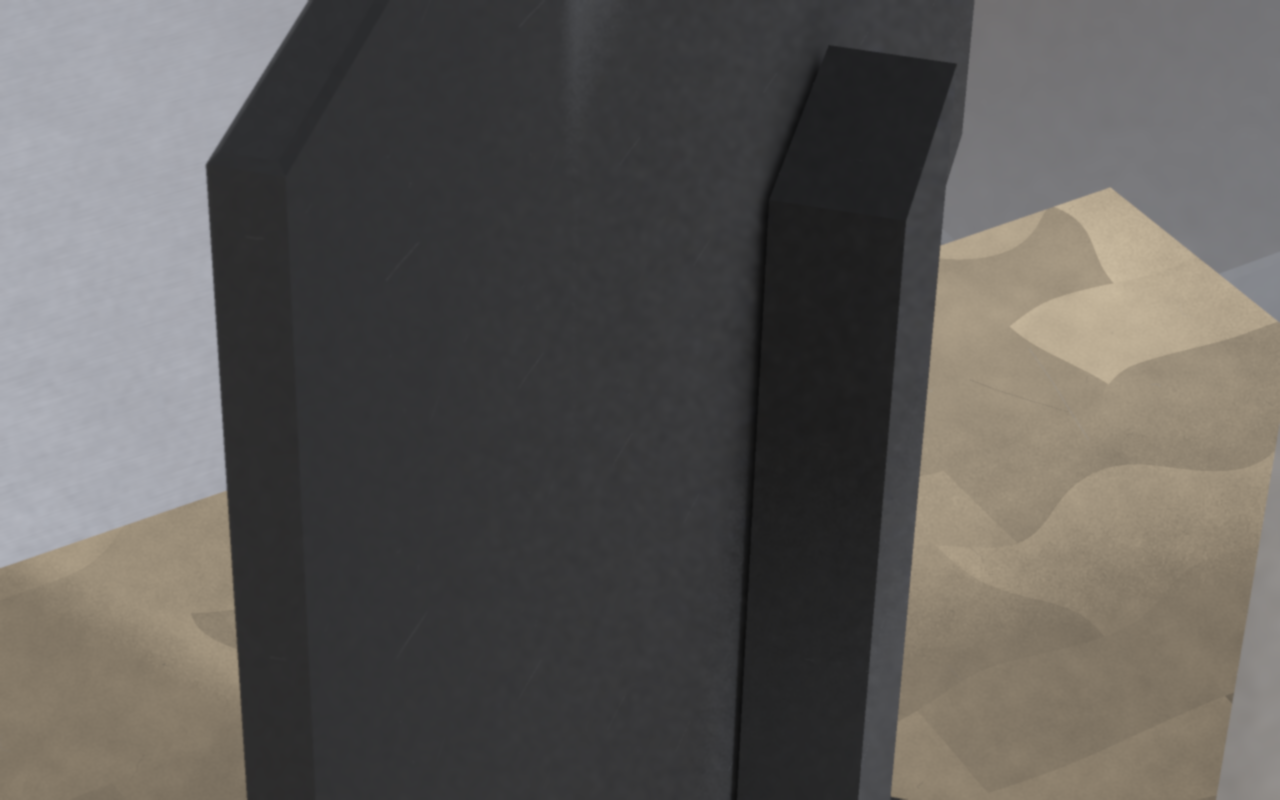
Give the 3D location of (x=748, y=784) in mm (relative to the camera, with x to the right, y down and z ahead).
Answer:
(22, 79, 709)

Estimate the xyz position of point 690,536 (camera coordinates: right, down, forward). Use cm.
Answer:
(0.9, 2.4, 60.5)

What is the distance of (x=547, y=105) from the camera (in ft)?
1.430

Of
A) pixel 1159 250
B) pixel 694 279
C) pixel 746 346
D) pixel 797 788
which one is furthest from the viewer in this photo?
pixel 1159 250

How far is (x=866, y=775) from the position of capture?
71.3cm

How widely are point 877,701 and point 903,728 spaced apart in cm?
21.6

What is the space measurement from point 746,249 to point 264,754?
0.837 feet

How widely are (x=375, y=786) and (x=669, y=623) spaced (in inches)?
7.76

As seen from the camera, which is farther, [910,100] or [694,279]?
[910,100]

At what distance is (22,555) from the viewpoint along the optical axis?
2341 mm

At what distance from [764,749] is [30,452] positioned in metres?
1.787

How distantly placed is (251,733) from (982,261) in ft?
2.436

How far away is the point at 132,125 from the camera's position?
2.766 metres

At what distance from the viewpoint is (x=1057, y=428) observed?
1.029 meters

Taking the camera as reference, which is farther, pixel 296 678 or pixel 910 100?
pixel 910 100

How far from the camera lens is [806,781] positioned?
704mm

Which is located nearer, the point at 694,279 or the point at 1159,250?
the point at 694,279

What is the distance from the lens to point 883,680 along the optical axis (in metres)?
0.715

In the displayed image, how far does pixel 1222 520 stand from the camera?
996 millimetres

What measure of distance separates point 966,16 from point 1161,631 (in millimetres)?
179

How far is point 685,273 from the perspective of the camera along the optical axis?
55.6 centimetres

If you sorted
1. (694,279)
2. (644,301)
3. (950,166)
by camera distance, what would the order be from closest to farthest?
(644,301) < (694,279) < (950,166)

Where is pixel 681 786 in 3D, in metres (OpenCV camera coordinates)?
(0.008, 0.072, 0.643)
